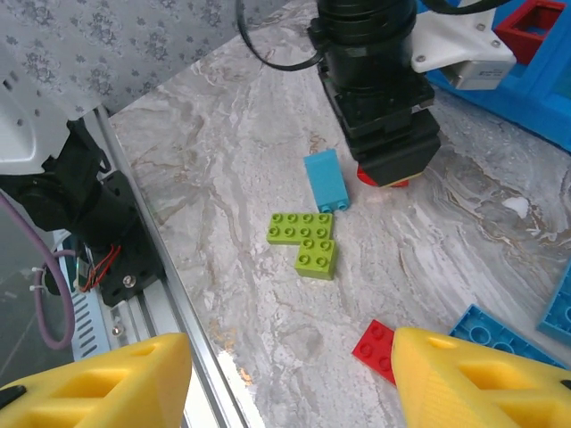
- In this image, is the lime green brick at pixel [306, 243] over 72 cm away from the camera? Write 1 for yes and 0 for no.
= 0
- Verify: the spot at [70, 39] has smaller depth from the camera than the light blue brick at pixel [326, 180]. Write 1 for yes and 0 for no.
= 0
